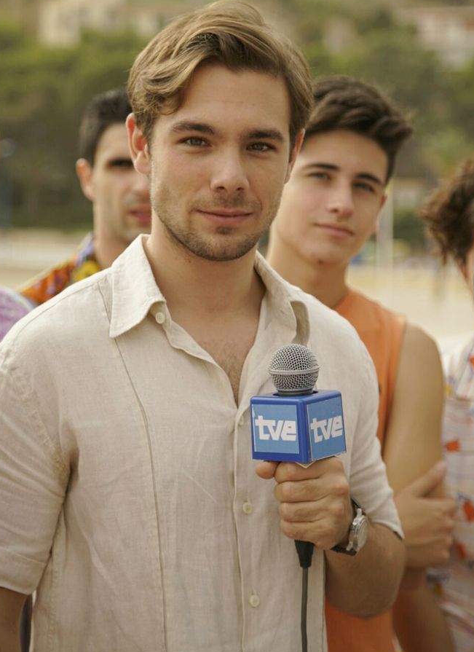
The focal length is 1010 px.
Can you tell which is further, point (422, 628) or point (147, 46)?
point (422, 628)

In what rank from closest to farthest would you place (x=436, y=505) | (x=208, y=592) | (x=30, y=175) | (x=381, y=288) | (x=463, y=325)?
(x=208, y=592) < (x=436, y=505) < (x=463, y=325) < (x=381, y=288) < (x=30, y=175)

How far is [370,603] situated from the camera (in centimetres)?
230

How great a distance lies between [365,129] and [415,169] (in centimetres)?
6163

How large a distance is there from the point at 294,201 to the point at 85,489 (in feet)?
4.85

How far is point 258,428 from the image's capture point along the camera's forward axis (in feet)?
6.12

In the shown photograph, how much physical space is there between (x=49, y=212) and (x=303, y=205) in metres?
63.6

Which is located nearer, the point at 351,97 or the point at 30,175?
the point at 351,97

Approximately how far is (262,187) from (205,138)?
16 centimetres

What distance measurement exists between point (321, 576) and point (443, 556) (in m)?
0.80

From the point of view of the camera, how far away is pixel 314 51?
239 ft

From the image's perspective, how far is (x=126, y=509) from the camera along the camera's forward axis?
1.98 meters

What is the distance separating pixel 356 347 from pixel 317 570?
1.73 ft

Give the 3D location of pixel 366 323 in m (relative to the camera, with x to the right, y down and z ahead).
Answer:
(0.39, -0.01, 3.05)

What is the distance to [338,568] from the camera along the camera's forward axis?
2.20 metres

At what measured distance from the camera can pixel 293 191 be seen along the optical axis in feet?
10.5

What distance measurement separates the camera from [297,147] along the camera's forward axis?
7.68ft

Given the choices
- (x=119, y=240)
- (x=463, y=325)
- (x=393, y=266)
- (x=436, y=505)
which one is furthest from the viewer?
(x=393, y=266)

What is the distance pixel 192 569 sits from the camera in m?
2.00

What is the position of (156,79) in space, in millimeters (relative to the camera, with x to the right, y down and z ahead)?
(-169, -520, 2132)

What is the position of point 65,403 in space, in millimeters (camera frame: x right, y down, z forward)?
(-337, 152, 1984)

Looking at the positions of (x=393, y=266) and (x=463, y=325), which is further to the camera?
(x=393, y=266)

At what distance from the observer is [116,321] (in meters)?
2.06
